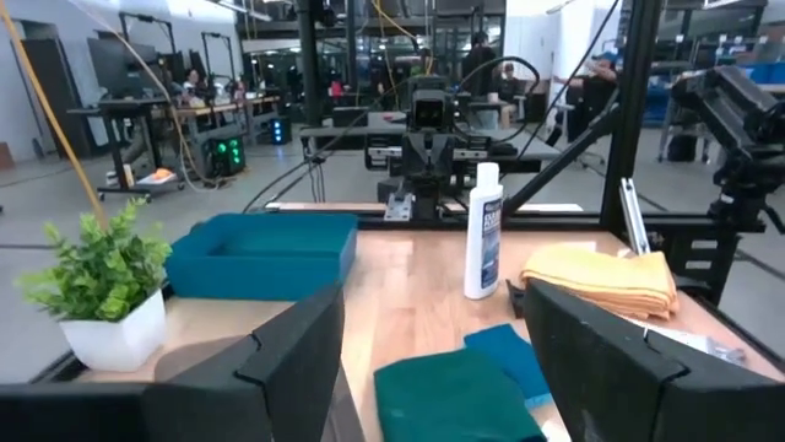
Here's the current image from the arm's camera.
- Estimate from the photo: is the green cloth @ [454, 393] more than 4.5 inches from the gripper's fingertips in a straight line? Return a boolean.
- True
- Looking at the bottle @ [483, 233], would the green cloth @ [454, 393] have to come closer to the camera or go farther from it to end up there?
- Farther
- are my fingertips right of the bottle @ [483, 233]? Return a boolean.
- False
- The bottle @ [483, 233] doesn't move. Which direction in the frame, up or down, does the green cloth @ [454, 393] have to travel to reach it?
- Up
